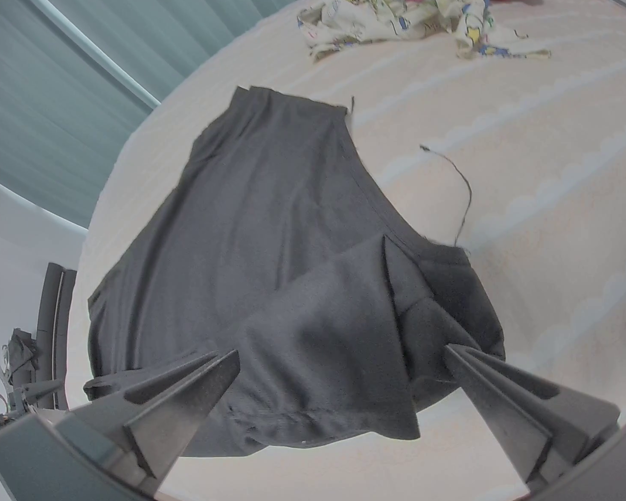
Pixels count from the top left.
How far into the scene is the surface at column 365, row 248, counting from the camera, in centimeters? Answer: Its depth is about 13 cm.
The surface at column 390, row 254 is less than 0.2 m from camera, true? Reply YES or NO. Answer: YES
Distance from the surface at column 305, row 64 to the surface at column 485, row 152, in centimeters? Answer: roughly 31 cm
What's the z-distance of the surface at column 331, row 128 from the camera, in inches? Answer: About 7 in from the camera.
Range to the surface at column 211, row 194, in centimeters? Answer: Approximately 25 cm.
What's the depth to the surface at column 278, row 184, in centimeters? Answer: Maybe 20 cm.
